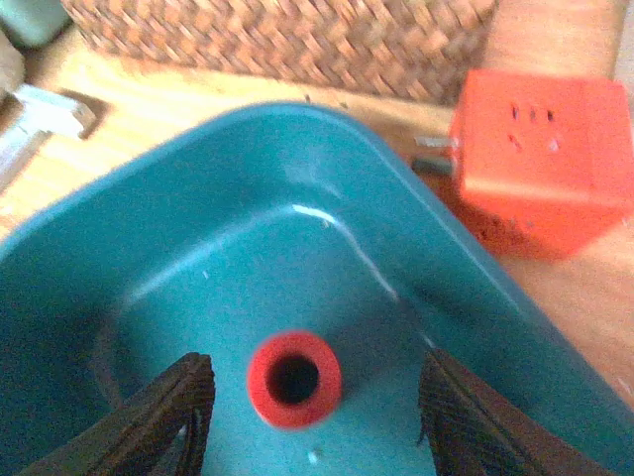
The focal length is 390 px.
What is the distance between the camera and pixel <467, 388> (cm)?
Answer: Maybe 7.0cm.
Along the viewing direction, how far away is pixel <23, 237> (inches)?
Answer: About 5.4in.
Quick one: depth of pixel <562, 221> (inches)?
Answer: That's 5.7in.
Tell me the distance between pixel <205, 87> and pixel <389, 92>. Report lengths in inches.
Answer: Straight line: 4.7in.
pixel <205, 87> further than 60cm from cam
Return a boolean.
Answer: False
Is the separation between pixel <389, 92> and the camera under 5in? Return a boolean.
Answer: False
